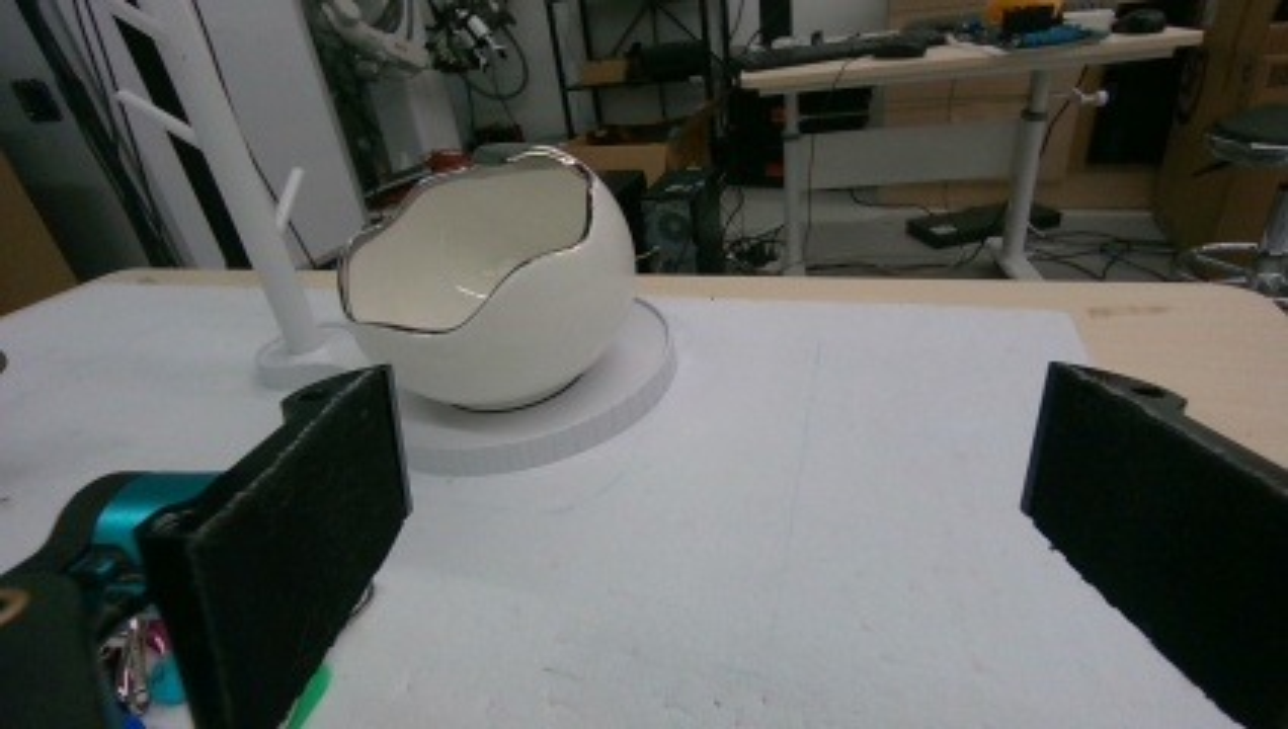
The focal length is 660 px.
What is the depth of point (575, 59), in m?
3.032
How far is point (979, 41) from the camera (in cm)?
126.5
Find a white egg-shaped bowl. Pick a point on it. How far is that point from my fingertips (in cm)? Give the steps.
Where the fingertips would meet: at (696, 402), depth ≈ 11.2 cm
White egg-shaped bowl: at (502, 326), depth ≈ 25.8 cm
Ahead = object depth - fingertip depth = 25.8 - 11.2 = 14.6 cm
Right of the fingertips ≈ -6.4 cm
Down from the fingertips ≈ -2.1 cm
Total distance = √(ahead² + right² + down²) = √(14.6² + (-6.4)² + (-2.1)²) = 16.1 cm
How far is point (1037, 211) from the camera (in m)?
2.054
